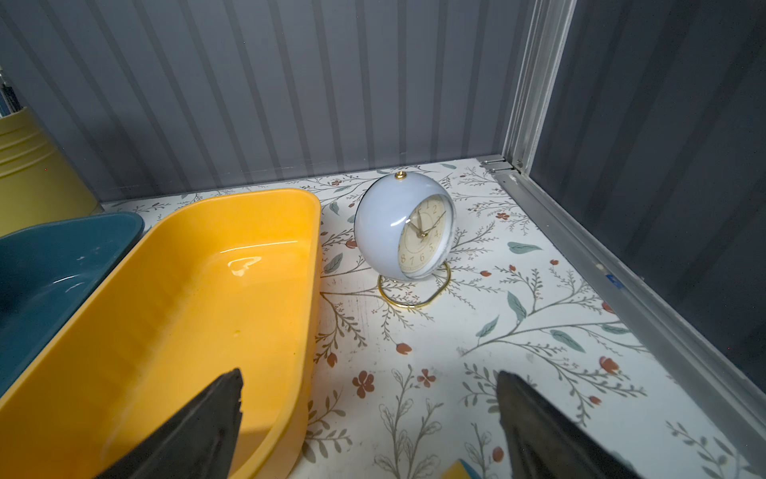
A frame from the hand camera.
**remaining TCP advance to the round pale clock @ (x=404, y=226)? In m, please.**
0.123 m

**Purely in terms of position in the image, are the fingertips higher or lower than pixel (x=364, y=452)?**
Higher

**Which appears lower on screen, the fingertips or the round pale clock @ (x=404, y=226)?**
The fingertips

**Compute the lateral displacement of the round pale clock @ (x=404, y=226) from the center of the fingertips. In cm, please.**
Right 2.3 cm

